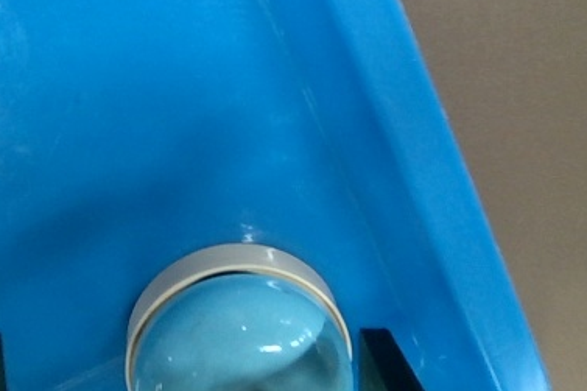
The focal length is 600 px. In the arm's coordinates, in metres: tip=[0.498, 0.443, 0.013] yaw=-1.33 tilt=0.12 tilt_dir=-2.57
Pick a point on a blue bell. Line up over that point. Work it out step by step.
Blue bell: pixel (240, 362)
Where the gripper would land: (180, 341)
Gap right in the picture ~ 0.016 m
Gap up in the picture ~ 0.004 m
Picture right, in the arm's axes = (cos(yaw), sin(yaw)) = (cos(-1.33), sin(-1.33)) = (0.238, -0.971)
Picture up, in the arm's axes = (-sin(yaw), cos(yaw)) = (0.971, 0.238)
Move = gap right * picture right + gap up * picture up = 0.016 * (0.238, -0.971) + 0.004 * (0.971, 0.238) = (0.008, -0.015) m
New position = tip + move = (0.498, 0.443) + (0.008, -0.015) = (0.506, 0.428) m
Distance to move = sqrt(0.008**2 + (-0.015)**2) = 0.017 m
Lined up to begin with (within 0.02 m)? 0.017 < 0.02, so yes
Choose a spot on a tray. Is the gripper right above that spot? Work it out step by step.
Tray: pixel (31, 58)
Where the gripper would land: (180, 341)
Gap right in the picture ~ -0.037 m
Gap up in the picture ~ 0.076 m
Picture right, in the arm's axes = (cos(yaw), sin(yaw)) = (cos(-1.33), sin(-1.33)) = (0.238, -0.971)
Picture up, in the arm's axes = (-sin(yaw), cos(yaw)) = (0.971, 0.238)
Move = gap right * picture right + gap up * picture up = -0.037 * (0.238, -0.971) + 0.076 * (0.971, 0.238) = (0.065, 0.054) m
New position = tip + move = (0.498, 0.443) + (0.065, 0.054) = (0.563, 0.497) m
Distance to move = sqrt(0.065**2 + 0.054**2) = 0.085 m
Lined up (within 0.02 m)? 0.085 >= 0.02, so no
